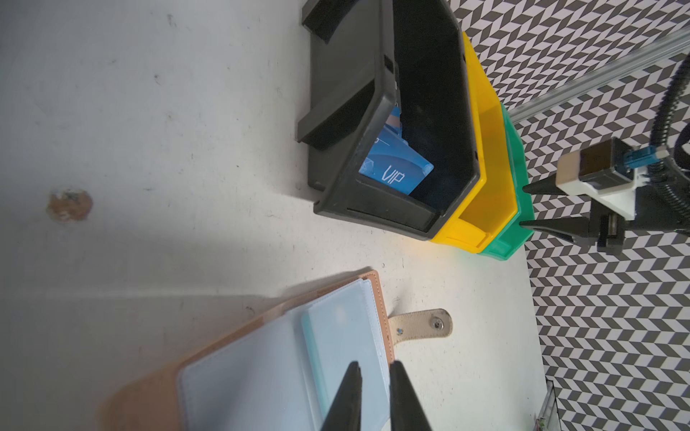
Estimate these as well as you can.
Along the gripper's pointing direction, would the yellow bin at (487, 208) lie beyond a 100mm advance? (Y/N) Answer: Y
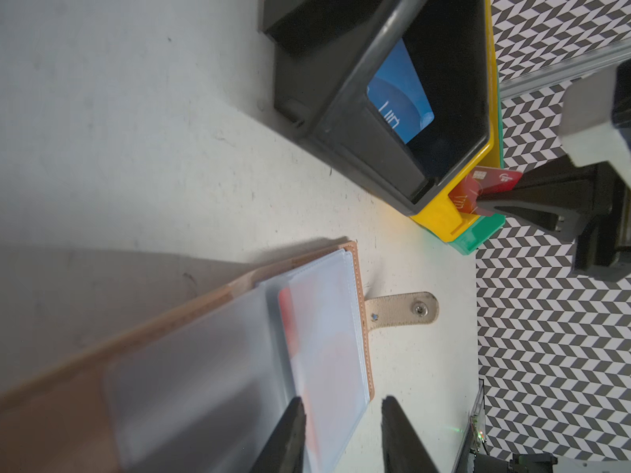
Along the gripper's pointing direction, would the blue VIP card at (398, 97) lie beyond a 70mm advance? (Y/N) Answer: Y
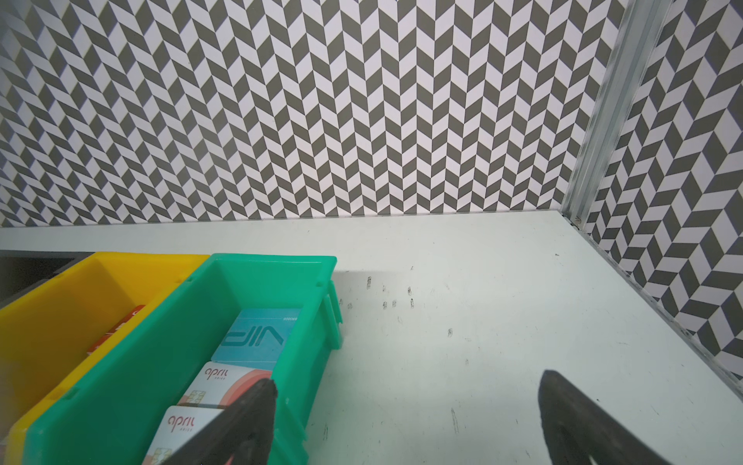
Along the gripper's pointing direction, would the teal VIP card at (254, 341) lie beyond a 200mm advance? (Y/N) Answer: N
